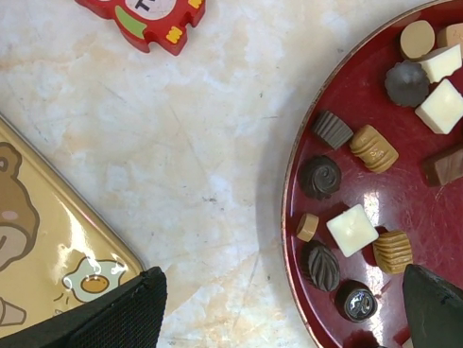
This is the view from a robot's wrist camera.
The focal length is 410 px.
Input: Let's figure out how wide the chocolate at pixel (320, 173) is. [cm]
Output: Approximately 2.8 cm
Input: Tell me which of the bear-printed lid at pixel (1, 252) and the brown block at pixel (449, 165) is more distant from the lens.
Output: The brown block
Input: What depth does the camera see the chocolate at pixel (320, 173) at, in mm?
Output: Approximately 265 mm
